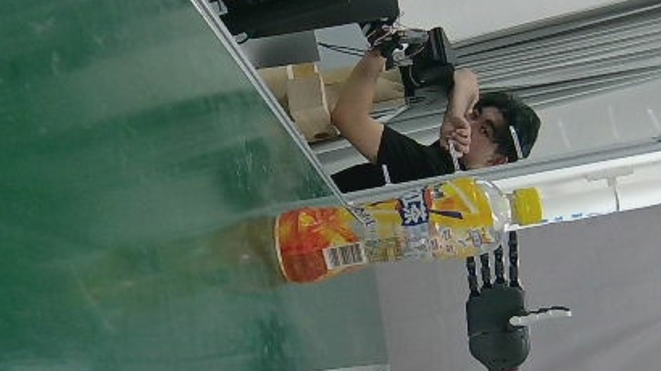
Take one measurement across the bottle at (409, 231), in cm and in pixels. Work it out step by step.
Physical size ~ 6.0 cm
Opposite edges: (403, 192), (414, 258)
Size in pixels = sqrt((414 - 403)**2 + (258 - 192)**2) = 67 px
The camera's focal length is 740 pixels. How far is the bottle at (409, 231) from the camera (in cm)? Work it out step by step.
Depth = focal length * physical size / size in pixels = 740 * 6.0 / 67 = 66.3 cm
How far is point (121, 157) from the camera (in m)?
0.31
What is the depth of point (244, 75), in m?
0.58
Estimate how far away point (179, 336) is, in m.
0.35
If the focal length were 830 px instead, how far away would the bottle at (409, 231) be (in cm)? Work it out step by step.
Depth = focal length * physical size / size in pixels = 830 * 6.0 / 67 = 74.3 cm
